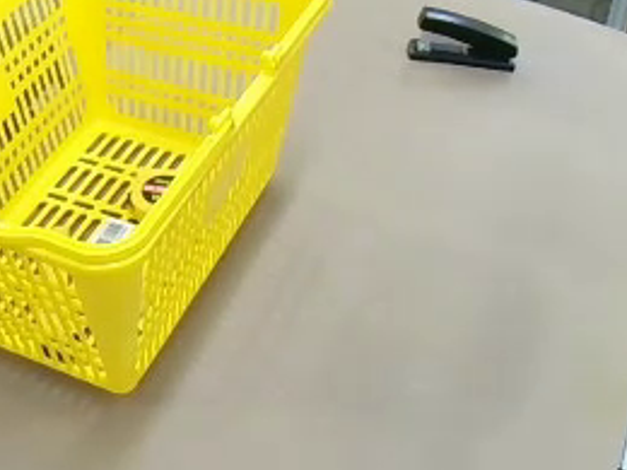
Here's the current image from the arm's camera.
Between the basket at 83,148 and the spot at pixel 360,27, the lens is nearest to the basket at 83,148.
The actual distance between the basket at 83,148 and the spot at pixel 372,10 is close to 41 cm.
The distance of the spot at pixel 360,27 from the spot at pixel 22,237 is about 63 cm.
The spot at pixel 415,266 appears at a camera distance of 73 cm.
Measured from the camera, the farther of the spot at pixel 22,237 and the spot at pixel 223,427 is the spot at pixel 223,427.
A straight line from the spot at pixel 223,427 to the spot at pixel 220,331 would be 9 cm long.
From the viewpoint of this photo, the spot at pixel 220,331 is 66 cm away.
